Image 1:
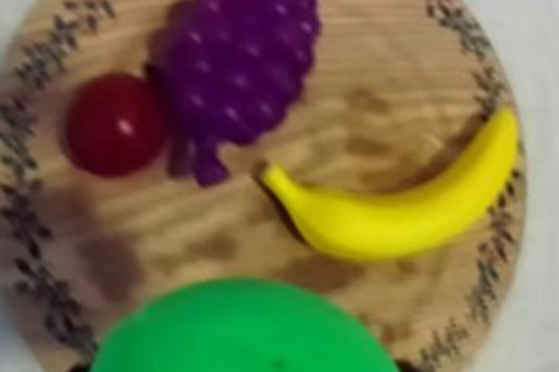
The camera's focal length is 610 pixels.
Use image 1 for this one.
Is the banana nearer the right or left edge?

right

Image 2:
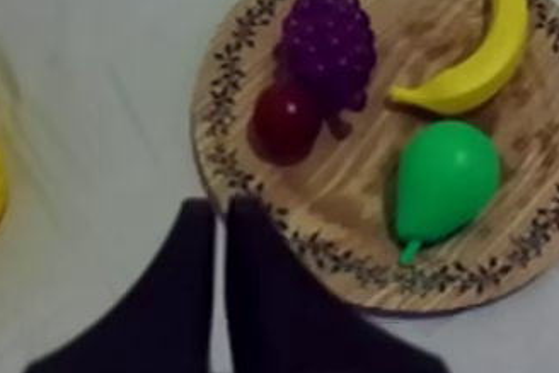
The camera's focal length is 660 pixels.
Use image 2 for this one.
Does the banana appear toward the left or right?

right

